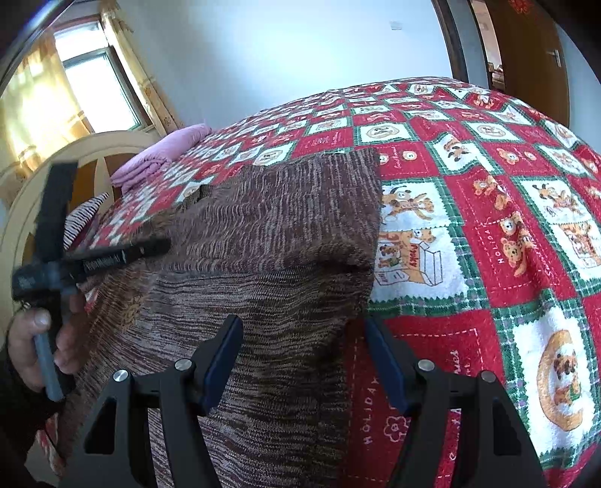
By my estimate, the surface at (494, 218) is 131 mm from the camera.
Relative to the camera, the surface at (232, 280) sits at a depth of 174 mm.
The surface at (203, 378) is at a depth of 65 mm.
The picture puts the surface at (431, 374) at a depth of 63 mm.
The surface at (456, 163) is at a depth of 197 mm.
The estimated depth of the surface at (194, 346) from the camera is 142 mm.
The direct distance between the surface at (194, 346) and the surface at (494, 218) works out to 243 mm.
